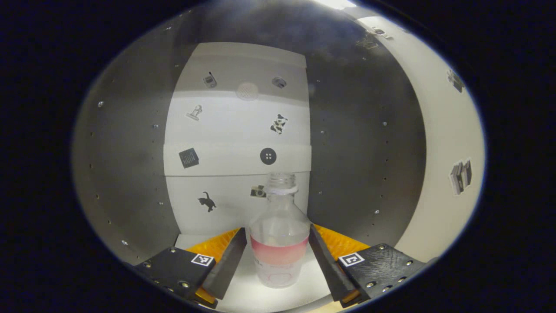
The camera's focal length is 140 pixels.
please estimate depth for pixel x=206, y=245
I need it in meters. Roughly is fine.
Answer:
0.09 meters
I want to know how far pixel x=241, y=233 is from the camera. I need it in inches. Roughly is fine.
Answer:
5 inches
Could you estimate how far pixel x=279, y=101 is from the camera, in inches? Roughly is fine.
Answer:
13 inches
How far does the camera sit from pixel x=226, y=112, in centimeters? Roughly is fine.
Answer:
28 centimeters
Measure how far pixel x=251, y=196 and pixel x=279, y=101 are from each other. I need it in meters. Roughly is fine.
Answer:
0.28 meters
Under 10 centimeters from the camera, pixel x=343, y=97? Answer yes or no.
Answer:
no
